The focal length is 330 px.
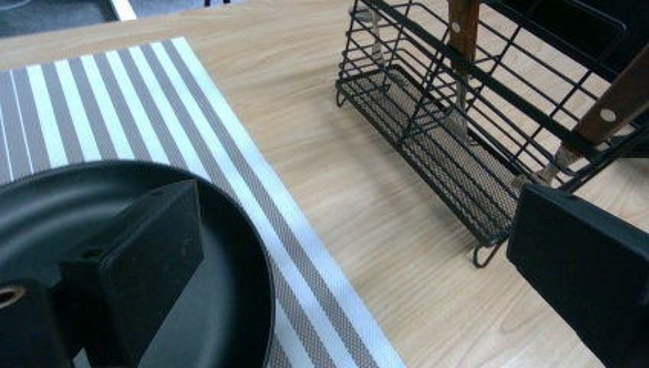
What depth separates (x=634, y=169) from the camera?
34.4 centimetres

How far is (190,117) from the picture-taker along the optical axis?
12.11 inches

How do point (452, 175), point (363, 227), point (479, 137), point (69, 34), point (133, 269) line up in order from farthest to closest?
point (69, 34) > point (479, 137) > point (452, 175) > point (363, 227) > point (133, 269)

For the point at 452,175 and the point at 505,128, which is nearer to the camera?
the point at 452,175

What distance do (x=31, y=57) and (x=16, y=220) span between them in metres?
0.209

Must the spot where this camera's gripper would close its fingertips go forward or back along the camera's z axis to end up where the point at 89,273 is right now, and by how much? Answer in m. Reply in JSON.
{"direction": "back", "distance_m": 0.059}

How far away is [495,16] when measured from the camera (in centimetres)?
51.8

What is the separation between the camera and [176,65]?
1.146 feet

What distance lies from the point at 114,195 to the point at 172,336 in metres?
0.110

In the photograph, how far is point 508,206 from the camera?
29.0 cm

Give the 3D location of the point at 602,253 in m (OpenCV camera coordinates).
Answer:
(0.054, 0.014, 0.065)

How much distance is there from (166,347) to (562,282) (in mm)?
199

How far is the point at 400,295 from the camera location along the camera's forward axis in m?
0.234

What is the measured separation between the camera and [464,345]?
219mm

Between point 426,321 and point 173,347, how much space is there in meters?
0.161

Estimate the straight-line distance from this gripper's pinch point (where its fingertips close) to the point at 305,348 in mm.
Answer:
134

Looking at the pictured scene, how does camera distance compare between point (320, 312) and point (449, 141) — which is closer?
point (320, 312)

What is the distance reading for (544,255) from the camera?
3.12 inches

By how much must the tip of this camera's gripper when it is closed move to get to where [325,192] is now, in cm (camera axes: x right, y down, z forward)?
(-0.9, -0.1, 16.5)

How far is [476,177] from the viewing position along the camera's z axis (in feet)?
0.996

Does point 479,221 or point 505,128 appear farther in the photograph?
point 505,128

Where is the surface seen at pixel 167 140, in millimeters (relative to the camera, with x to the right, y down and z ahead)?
(-136, -38, 288)

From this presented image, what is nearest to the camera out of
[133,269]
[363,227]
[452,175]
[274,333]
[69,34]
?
[133,269]

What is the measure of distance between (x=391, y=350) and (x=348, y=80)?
0.786 ft

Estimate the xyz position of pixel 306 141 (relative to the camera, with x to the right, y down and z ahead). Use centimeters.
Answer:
(-1.6, -3.9, 31.0)

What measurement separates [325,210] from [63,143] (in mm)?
223

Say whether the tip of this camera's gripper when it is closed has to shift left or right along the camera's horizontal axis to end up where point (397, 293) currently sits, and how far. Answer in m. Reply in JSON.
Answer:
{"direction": "right", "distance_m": 0.042}
